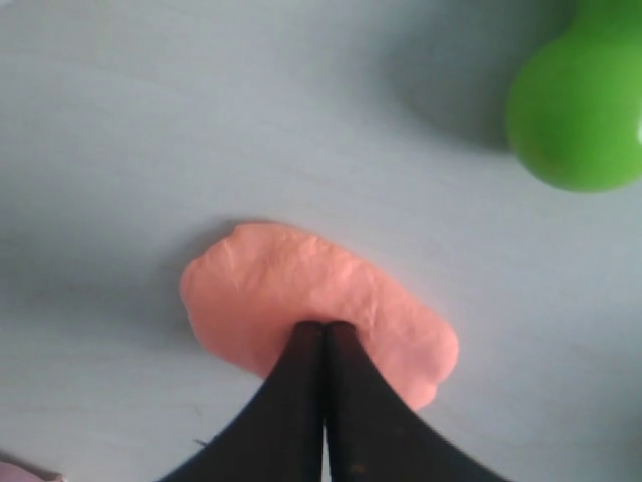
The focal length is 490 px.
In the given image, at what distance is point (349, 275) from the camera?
0.376ft

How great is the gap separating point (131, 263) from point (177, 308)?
0.02 m

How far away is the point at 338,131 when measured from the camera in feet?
0.36

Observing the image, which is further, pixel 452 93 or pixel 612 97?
pixel 452 93

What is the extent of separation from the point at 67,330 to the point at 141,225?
0.04 metres

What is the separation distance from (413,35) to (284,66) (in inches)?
1.09

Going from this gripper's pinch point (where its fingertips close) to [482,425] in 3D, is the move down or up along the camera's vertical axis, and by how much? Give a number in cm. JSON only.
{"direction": "down", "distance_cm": 2.0}

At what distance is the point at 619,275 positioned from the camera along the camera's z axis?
0.385 ft

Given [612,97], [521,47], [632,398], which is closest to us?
[612,97]

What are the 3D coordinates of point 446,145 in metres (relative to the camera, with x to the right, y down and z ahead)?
(0.028, -0.017, 0.109)

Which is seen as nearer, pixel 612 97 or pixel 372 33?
pixel 612 97

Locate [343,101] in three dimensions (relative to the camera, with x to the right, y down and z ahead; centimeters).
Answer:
(0.5, -2.6, 10.8)

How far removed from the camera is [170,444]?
14.0cm

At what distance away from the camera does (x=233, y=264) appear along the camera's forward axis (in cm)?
11.6

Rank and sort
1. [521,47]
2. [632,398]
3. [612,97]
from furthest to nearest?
[632,398] → [521,47] → [612,97]

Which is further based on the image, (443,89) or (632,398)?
(632,398)

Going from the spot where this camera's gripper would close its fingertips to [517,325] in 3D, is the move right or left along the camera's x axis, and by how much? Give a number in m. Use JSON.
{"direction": "right", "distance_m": 0.047}

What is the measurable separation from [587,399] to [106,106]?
13.7 cm

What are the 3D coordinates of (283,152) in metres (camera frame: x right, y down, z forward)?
(-0.008, -0.016, 0.112)

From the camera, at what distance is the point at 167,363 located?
13.1cm

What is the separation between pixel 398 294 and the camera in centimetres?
11.6

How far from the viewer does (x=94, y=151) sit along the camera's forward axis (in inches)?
4.51

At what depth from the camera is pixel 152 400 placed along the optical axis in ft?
0.44

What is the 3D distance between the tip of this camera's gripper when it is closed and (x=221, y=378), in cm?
3.1

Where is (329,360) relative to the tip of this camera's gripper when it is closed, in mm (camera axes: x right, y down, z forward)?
(0, -6, -23)

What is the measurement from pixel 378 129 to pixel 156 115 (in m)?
0.05

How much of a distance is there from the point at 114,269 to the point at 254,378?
0.148ft
